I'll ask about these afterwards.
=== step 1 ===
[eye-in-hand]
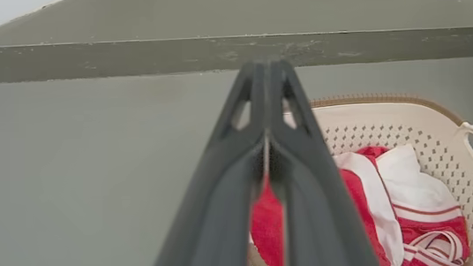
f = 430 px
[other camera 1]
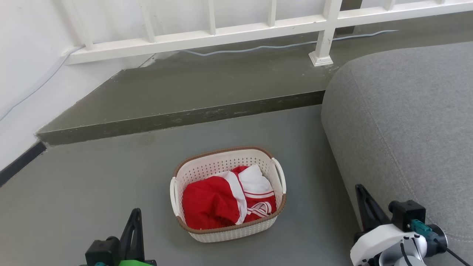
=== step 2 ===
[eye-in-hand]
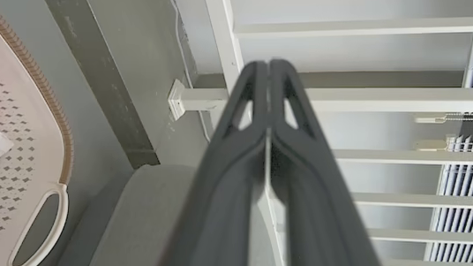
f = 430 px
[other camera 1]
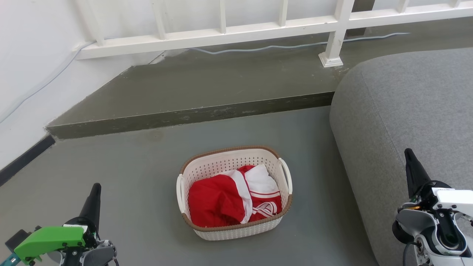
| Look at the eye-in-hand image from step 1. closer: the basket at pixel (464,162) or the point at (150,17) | the basket at pixel (464,162) |
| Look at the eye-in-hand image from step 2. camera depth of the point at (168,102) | 104 centimetres |
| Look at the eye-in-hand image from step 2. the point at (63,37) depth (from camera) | 75 centimetres |
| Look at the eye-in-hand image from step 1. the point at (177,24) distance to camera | 75 centimetres |
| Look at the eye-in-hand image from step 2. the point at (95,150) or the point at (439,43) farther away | the point at (439,43) |
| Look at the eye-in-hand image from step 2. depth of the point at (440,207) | 120 centimetres |
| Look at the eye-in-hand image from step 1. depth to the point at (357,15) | 78 centimetres |
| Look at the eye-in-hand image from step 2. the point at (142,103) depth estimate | 89 centimetres |
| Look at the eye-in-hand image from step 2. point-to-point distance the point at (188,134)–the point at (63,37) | 49 centimetres |
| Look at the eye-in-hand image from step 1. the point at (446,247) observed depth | 52 centimetres |
